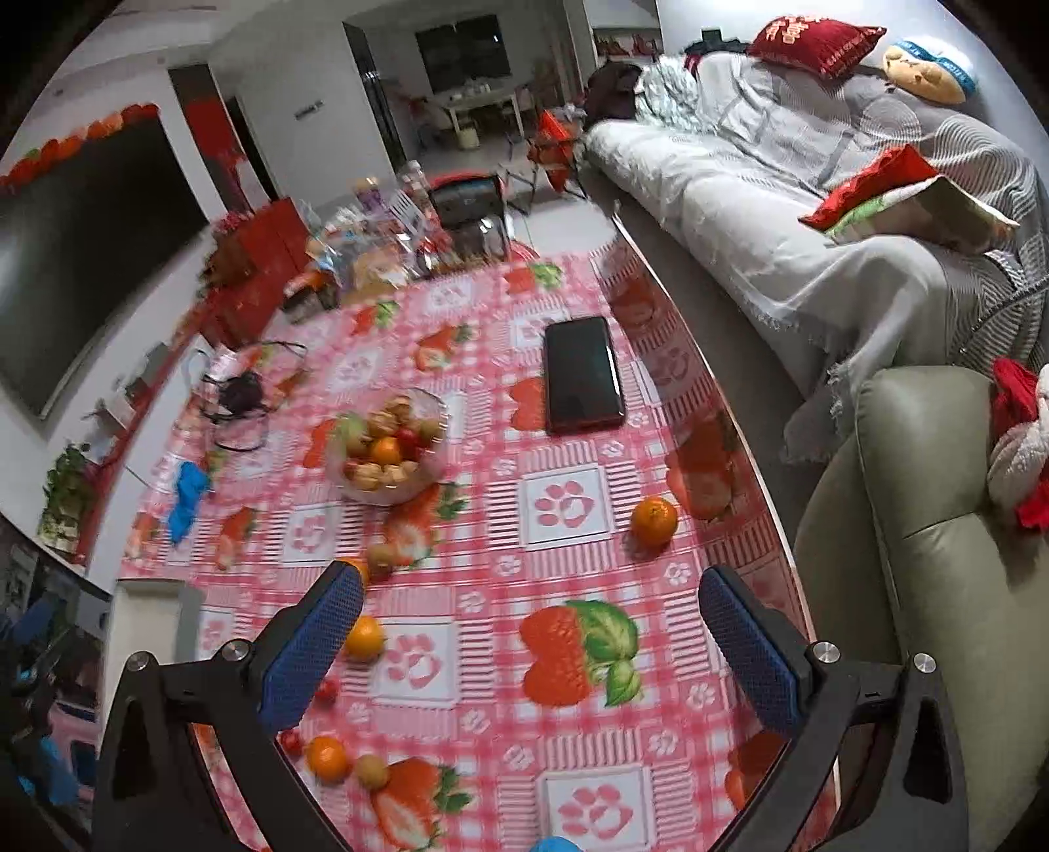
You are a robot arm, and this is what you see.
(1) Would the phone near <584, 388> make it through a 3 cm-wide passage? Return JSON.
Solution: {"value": false}
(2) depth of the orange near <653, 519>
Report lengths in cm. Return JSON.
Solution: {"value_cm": 27.9}
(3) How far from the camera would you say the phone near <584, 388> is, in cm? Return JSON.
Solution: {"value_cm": 38.6}
